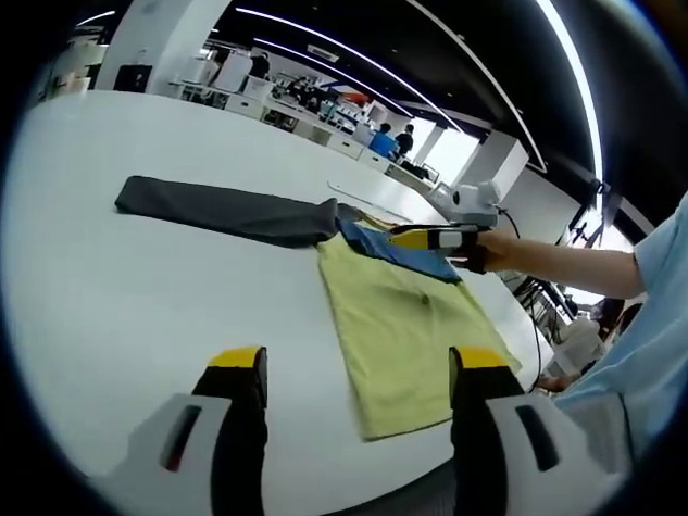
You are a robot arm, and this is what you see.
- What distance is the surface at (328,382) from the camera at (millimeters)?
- 165 mm
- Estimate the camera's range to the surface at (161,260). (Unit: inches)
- 6.4 in
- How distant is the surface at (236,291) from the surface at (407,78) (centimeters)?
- 576.1 cm
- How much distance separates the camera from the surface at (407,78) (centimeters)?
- 391.2 cm
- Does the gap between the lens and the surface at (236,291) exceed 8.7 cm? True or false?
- true
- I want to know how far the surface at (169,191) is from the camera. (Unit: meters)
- 0.231 m
